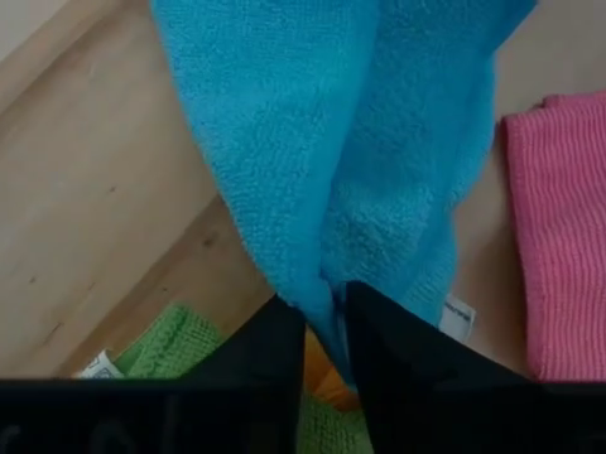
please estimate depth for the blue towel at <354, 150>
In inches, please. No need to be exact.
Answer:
5in
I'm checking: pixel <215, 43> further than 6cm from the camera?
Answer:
yep
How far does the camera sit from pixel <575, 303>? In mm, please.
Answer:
149mm
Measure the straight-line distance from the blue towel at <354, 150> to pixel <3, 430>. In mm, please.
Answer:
110mm
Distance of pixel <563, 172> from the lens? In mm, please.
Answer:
163mm
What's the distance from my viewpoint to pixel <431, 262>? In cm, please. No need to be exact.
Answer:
13cm
